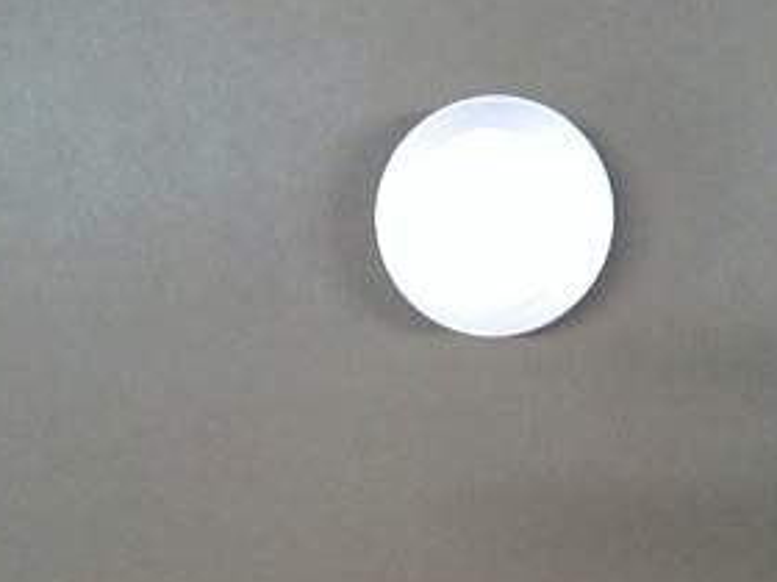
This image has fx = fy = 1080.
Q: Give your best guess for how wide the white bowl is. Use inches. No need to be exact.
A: about 5 in
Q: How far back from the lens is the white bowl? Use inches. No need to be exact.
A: about 22 in
